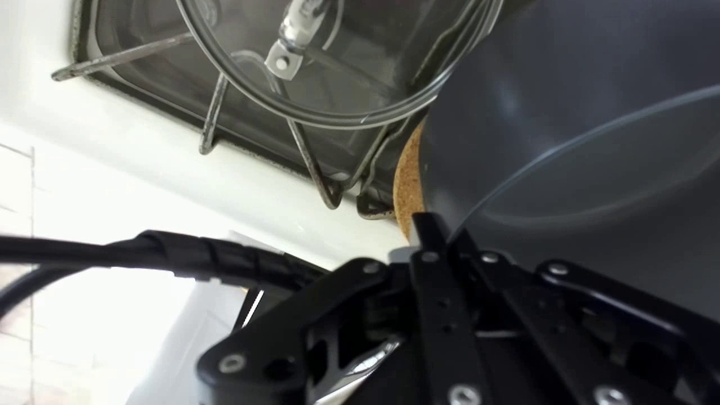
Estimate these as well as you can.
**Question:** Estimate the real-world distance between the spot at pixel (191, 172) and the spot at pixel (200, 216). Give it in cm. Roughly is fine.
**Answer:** Looks like 5 cm.

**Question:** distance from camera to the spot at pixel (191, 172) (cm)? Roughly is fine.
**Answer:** Approximately 34 cm.

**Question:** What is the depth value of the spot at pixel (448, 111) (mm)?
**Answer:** Its depth is about 144 mm.

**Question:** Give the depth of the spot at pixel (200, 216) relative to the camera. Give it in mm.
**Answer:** It's 364 mm away.

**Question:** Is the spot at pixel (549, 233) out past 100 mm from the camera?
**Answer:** yes

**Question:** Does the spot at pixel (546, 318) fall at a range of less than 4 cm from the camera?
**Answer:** no

